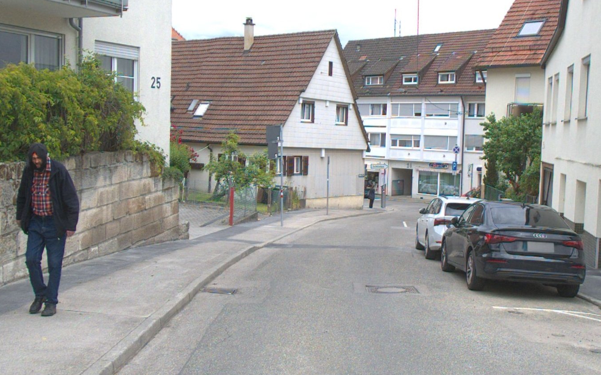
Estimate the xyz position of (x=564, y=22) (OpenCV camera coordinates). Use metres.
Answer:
(7.55, -4.51, 20.40)

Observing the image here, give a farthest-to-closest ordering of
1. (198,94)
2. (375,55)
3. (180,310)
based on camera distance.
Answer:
(375,55)
(198,94)
(180,310)

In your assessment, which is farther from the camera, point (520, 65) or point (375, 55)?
point (375, 55)

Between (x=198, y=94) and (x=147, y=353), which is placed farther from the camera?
(x=198, y=94)

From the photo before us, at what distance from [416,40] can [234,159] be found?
3606 centimetres

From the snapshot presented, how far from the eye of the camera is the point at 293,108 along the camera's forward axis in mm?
40233

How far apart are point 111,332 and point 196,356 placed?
0.92 m

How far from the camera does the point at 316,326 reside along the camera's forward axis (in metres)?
8.25

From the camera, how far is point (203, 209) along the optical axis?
96.8ft

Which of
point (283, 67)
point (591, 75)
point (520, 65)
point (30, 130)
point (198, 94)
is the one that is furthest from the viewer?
point (198, 94)

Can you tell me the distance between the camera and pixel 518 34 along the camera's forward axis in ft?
119

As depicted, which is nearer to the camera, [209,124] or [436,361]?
[436,361]

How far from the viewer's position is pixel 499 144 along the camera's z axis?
3106cm

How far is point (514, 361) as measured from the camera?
6.63 m

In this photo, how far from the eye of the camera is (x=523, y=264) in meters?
10.8

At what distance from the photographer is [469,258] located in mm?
12053

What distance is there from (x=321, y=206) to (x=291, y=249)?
24891mm

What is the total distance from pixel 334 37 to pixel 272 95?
502 cm

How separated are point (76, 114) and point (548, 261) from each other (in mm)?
7442

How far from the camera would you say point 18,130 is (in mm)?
9684

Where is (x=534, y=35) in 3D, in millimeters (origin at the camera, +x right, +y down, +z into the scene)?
(11667, -7231, 35608)

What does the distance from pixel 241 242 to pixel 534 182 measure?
39.1ft

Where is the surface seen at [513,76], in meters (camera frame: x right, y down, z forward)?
(10.58, -5.28, 35.44)
